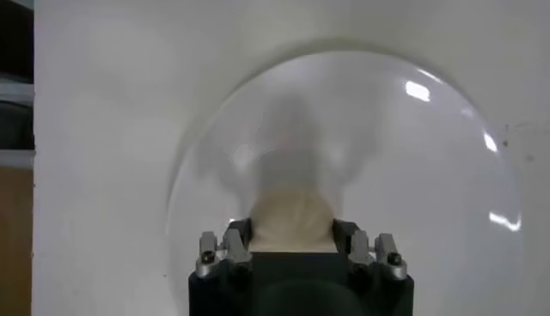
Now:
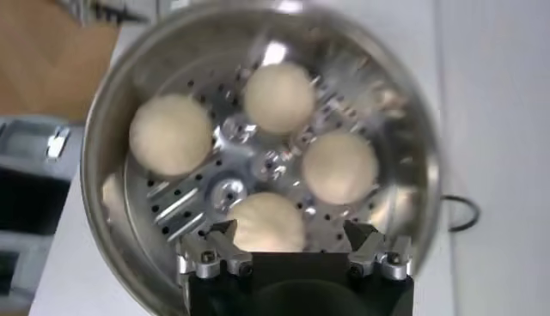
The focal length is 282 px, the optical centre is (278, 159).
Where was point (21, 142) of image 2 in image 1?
out of view
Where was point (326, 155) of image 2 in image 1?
out of view
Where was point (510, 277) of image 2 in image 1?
out of view
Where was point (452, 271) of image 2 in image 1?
out of view
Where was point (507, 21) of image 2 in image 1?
out of view
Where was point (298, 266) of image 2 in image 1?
on the gripper
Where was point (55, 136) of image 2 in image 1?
out of view
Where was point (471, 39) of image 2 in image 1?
out of view
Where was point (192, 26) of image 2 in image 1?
out of view
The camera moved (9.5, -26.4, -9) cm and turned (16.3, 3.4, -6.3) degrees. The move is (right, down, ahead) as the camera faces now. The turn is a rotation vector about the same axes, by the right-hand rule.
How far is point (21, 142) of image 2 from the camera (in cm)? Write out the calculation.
Match in image 1: out of view, so can't triangulate
Depth by eye ≈ 88.3 cm
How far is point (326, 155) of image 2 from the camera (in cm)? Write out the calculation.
Match in image 1: out of view, so can't triangulate
Depth by eye ≈ 27.1 cm
